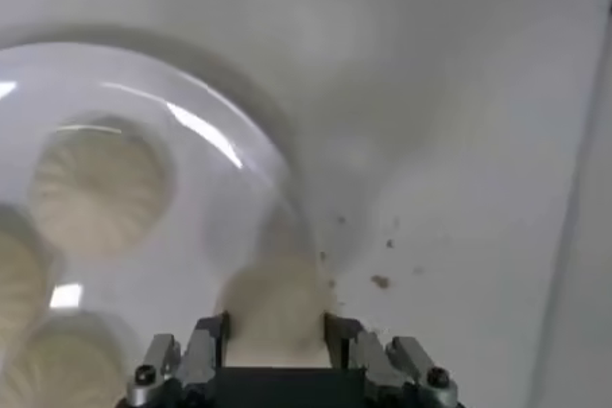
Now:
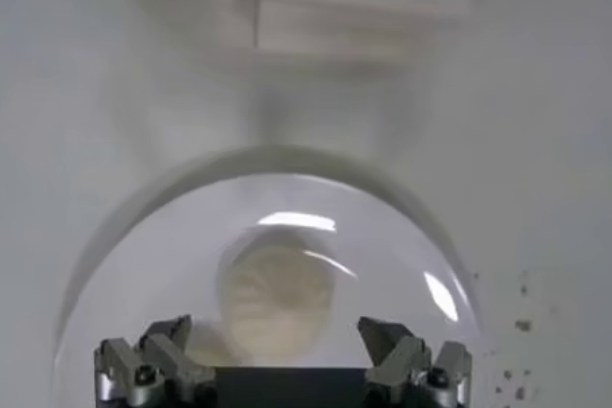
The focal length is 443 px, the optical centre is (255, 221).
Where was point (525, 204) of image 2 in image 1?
[409, 151]
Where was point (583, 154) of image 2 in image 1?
[483, 111]
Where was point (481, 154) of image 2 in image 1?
[372, 87]
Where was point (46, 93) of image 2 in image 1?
out of view
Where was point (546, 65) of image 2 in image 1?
[463, 6]
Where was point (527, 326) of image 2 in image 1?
[386, 283]
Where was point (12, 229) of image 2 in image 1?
out of view
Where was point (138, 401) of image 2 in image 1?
on the gripper
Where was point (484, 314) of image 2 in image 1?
[341, 261]
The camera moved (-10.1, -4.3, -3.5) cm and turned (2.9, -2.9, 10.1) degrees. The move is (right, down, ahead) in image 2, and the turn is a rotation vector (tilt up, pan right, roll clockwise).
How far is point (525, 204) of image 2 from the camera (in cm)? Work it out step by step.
Same point in image 1: (409, 151)
Lens distortion: small
Corrected for the turn = (409, 151) rotated by (-2.9, 2.9, -10.1) degrees = (420, 145)
Disparity in x = 420 - 525 = -105 px
Pixels from centre = 420 - 255 = 165 px
Depth = (focal length * move right - pixels from centre * move ahead) / disparity = (443 * (-10.1) - 165 * (-3.5)) / (-105) = (-4474.3 - (-577.5)) / (-105) = -3896.8 / (-105) = 37.1 cm
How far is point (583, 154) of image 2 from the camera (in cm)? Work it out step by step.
Same point in image 1: (483, 111)
Lens distortion: small
Corrected for the turn = (483, 111) rotated by (-2.9, 2.9, -10.1) degrees = (487, 91)
Disparity in x = 487 - 583 = -96 px
Pixels from centre = 487 - 255 = 232 px
Depth = (focal length * move right - pixels from centre * move ahead) / disparity = (443 * (-10.1) - 232 * (-3.5)) / (-96) = (-4474.3 - (-812)) / (-96) = -3662.3 / (-96) = 38.1 cm
